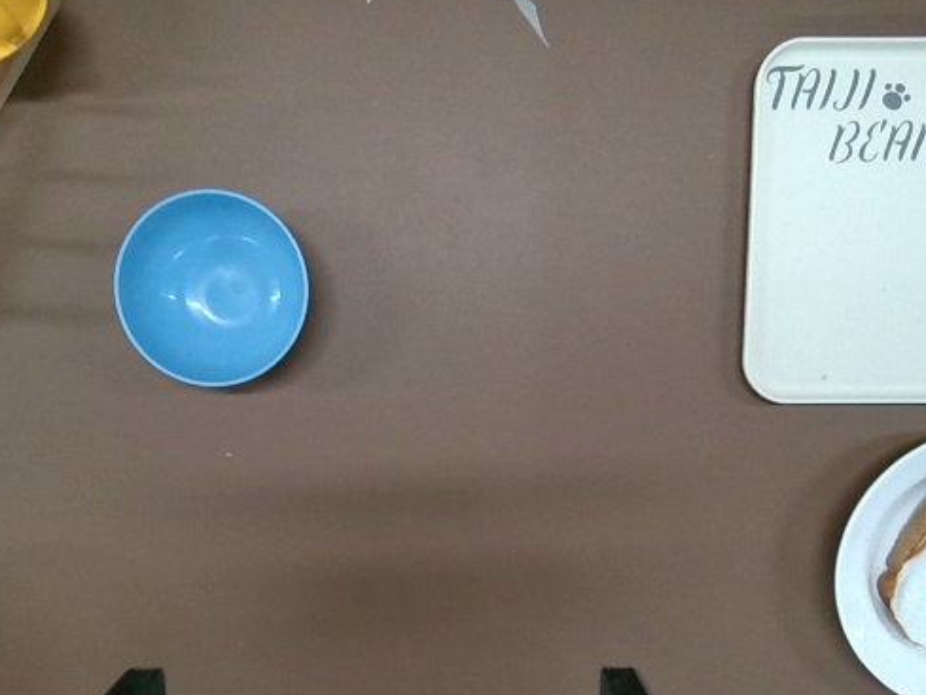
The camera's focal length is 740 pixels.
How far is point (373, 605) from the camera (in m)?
0.58
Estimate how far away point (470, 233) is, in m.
0.55
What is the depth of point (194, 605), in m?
0.58
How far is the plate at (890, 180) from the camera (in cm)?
54.5
